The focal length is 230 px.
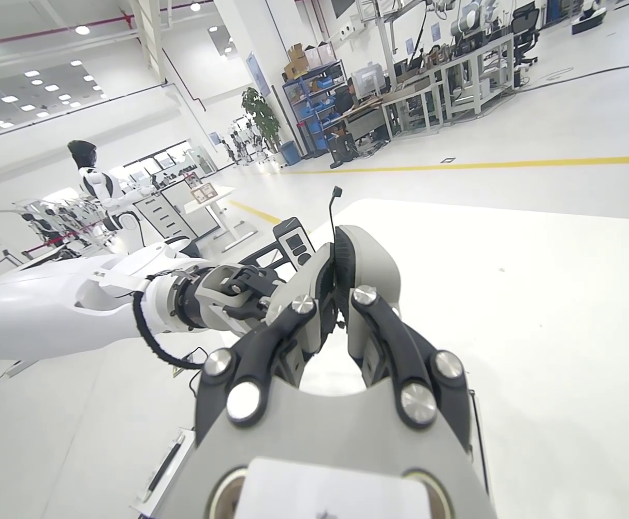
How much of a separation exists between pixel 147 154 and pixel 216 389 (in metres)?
7.197

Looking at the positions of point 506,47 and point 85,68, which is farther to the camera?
point 85,68

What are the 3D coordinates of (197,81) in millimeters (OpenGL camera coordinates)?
(-2772, 4290, -5431)

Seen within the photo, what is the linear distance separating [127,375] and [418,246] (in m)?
2.155

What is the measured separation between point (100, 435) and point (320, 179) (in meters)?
3.331

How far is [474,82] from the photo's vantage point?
2.770 m

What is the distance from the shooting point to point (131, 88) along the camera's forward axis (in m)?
5.337

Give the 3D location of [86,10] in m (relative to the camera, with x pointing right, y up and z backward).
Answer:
(-4.355, 4.790, -4.348)

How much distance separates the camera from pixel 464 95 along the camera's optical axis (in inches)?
118.81

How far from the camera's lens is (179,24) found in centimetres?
497.2

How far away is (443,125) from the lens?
3.209 metres

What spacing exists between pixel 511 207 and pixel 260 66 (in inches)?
183.09

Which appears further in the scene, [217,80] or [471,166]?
[217,80]

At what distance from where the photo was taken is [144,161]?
5582 mm

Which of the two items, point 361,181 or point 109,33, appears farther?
point 109,33

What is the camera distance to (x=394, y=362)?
0.068 metres

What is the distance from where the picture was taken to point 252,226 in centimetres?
313.0
